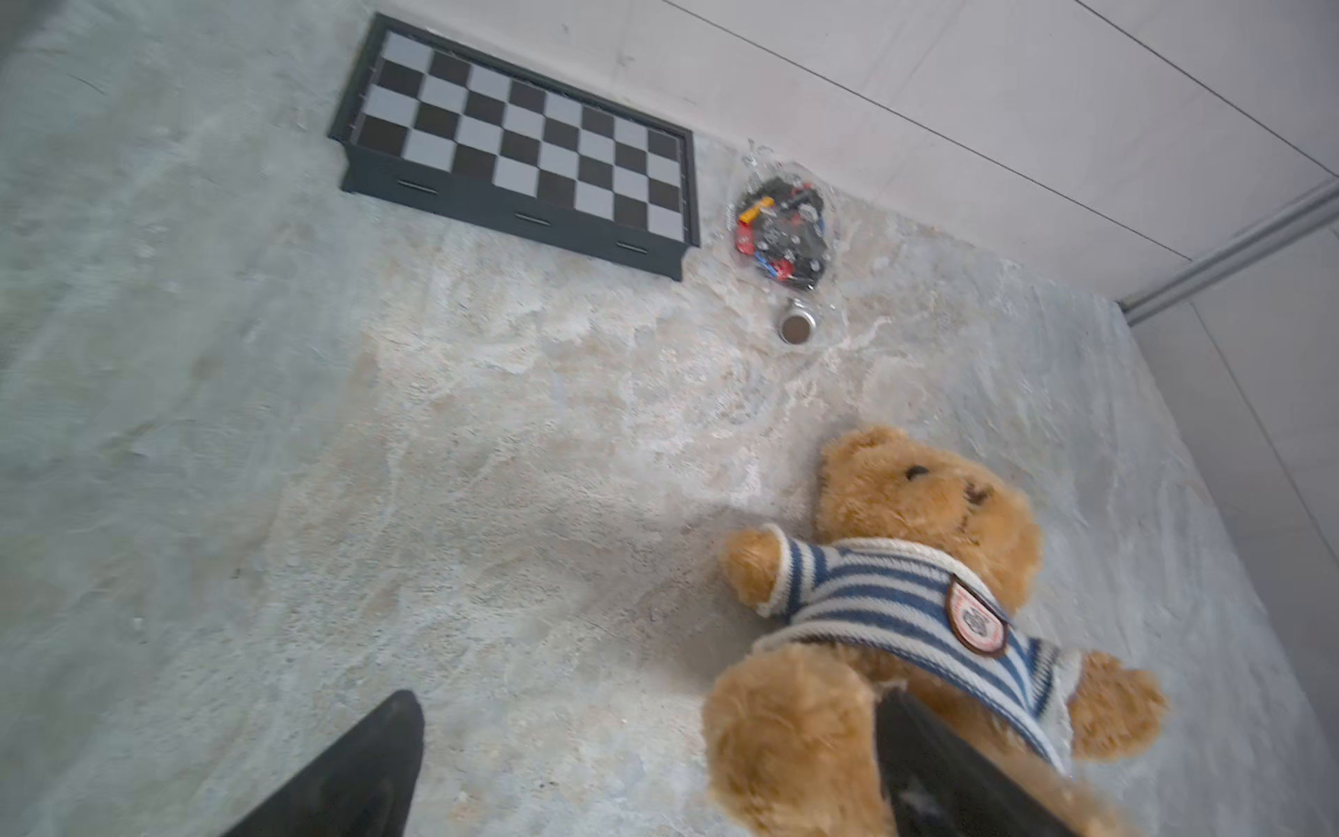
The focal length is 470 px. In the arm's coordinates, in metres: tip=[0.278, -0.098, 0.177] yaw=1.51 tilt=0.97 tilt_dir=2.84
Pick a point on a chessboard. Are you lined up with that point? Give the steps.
Chessboard: pixel (471, 141)
Going straight down, the gripper lands at: (530, 706)
Offset right in the picture: about -0.080 m
Offset up in the picture: about 0.322 m
Picture right, in the arm's axes = (cos(yaw), sin(yaw)) = (cos(1.51), sin(1.51)) = (0.061, 0.998)
Picture up, in the arm's axes = (-sin(yaw), cos(yaw)) = (-0.998, 0.061)
Move = offset right * picture right + offset up * picture up = -0.080 * (0.061, 0.998) + 0.322 * (-0.998, 0.061) = (-0.326, -0.060) m
Goal = tip + move = (0.278, -0.098) + (-0.326, -0.060) = (-0.048, -0.158) m
Length of the move = sqrt((-0.326)^2 + (-0.060)^2) = 0.331 m
Lined up (within 0.02 m)? 0.331 >= 0.02, so no
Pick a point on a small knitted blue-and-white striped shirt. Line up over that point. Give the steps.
Small knitted blue-and-white striped shirt: pixel (895, 597)
Going straight down, the gripper lands at: (530, 706)
Offset right in the picture: about 0.165 m
Offset up in the picture: about 0.044 m
Picture right, in the arm's axes = (cos(yaw), sin(yaw)) = (cos(1.51), sin(1.51)) = (0.061, 0.998)
Picture up, in the arm's axes = (-sin(yaw), cos(yaw)) = (-0.998, 0.061)
Move = offset right * picture right + offset up * picture up = 0.165 * (0.061, 0.998) + 0.044 * (-0.998, 0.061) = (-0.034, 0.167) m
Goal = tip + move = (0.278, -0.098) + (-0.034, 0.167) = (0.244, 0.069) m
Length of the move = sqrt((-0.034)^2 + 0.167^2) = 0.170 m
Lined up before the move (within 0.02 m)? 0.170 >= 0.02, so no
